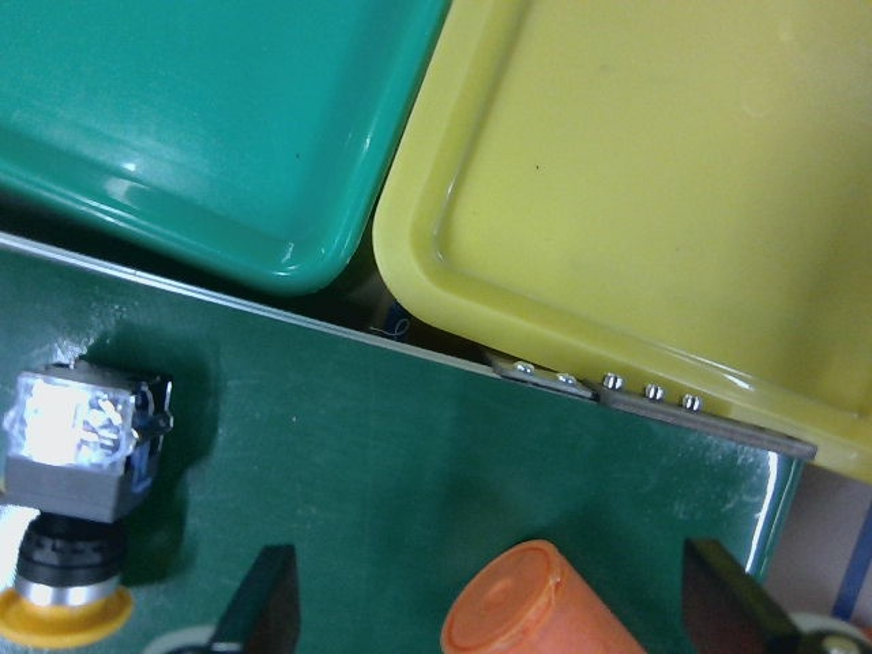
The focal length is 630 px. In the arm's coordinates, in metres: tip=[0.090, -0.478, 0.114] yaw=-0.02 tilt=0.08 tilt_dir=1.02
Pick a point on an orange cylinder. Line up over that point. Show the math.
Orange cylinder: pixel (527, 605)
Spot straight below the gripper: (469, 496)
Gap right in the picture: about 0.013 m
Gap up in the picture: about -0.021 m
Picture right, in the arm's axes = (cos(yaw), sin(yaw)) = (cos(-0.02), sin(-0.02)) = (1.000, -0.020)
Picture up, in the arm's axes = (-sin(yaw), cos(yaw)) = (0.020, 1.000)
Move = gap right * picture right + gap up * picture up = 0.013 * (1.000, -0.020) + (-0.021) * (0.020, 1.000) = (0.013, -0.021) m
Goal = tip + move = (0.090, -0.478) + (0.013, -0.021) = (0.103, -0.499) m
Distance to move = sqrt(0.013^2 + (-0.021)^2) = 0.025 m
Lined up before the move (within 0.02 m)? 0.025 >= 0.02, so no
